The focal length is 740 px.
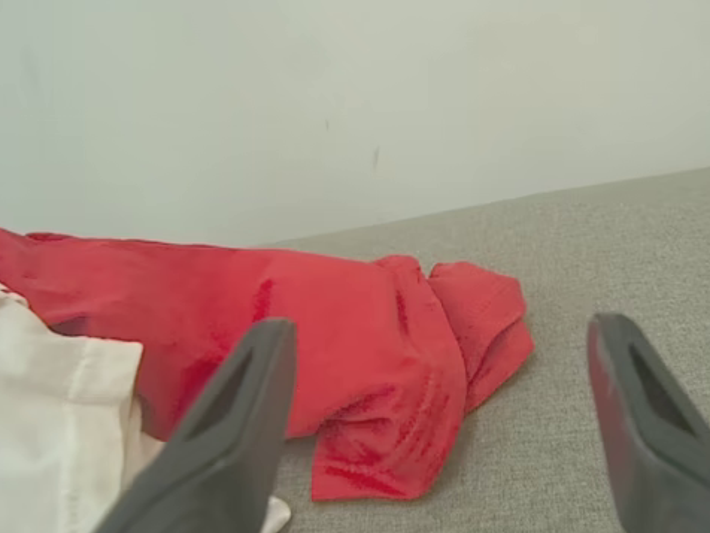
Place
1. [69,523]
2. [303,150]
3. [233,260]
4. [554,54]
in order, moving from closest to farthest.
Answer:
[69,523] → [233,260] → [554,54] → [303,150]

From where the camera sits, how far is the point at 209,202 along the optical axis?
70.4 centimetres

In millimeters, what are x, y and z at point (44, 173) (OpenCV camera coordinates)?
(-280, -83, 720)

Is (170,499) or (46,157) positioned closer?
(170,499)

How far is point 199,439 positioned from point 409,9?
0.56m

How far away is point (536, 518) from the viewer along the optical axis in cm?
22.0

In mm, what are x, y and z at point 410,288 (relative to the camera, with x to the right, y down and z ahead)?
(25, 9, 308)

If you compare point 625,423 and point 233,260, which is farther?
point 233,260

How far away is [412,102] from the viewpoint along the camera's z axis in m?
0.63

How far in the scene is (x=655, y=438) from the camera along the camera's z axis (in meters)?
0.08

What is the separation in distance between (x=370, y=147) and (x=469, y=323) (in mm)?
388

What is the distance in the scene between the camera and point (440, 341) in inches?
10.87

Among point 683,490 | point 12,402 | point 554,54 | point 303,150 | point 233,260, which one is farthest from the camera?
point 303,150

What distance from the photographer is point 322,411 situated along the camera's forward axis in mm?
249

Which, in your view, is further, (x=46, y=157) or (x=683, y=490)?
(x=46, y=157)

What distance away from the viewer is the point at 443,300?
0.30 metres

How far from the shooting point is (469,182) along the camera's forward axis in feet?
2.13

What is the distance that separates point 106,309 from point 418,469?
12.7 centimetres

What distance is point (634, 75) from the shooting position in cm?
58.4

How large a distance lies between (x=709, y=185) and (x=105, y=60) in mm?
506

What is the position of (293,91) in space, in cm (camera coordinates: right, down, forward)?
(-4.9, -14.8, 64.6)

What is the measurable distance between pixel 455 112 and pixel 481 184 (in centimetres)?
6.7

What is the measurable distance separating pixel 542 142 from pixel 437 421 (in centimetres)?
43.6
